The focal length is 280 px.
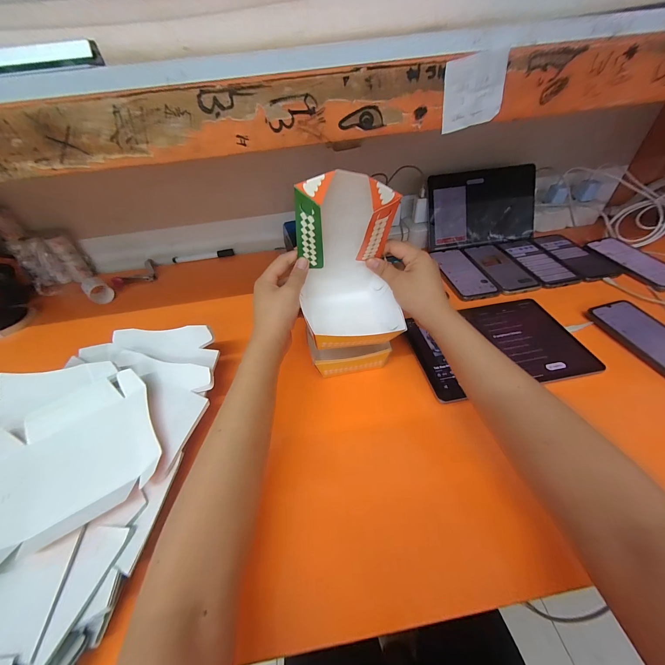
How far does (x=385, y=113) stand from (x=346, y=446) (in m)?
0.401

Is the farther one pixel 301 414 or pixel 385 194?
pixel 301 414

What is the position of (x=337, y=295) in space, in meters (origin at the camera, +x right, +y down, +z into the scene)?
(0.007, -0.051, 0.392)

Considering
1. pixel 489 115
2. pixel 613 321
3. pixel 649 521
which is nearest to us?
pixel 649 521

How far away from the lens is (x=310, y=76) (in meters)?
0.252

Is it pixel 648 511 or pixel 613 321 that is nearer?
pixel 648 511

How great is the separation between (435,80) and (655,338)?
18.98 inches

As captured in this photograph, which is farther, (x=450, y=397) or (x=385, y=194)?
(x=450, y=397)

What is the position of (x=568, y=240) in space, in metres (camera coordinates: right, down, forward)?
(0.522, -0.204, 0.624)

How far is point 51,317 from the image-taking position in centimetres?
59.0

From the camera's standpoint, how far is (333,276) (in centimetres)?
38.8

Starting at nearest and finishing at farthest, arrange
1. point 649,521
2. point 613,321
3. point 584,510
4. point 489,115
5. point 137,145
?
point 649,521 → point 584,510 → point 137,145 → point 489,115 → point 613,321

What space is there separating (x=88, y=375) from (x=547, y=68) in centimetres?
61.5

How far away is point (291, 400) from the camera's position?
40.2 centimetres

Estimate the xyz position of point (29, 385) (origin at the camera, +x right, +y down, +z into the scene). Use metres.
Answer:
(-0.379, 0.066, 0.353)

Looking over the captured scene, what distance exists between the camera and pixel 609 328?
444 millimetres

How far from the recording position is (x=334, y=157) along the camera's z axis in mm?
707

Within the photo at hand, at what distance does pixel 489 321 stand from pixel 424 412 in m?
0.206

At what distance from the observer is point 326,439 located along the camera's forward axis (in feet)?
1.323

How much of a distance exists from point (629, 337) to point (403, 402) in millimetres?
362

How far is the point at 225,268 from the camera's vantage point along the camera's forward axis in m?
0.726

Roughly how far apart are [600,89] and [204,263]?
2.408 feet

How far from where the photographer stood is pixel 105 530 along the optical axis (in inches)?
11.06
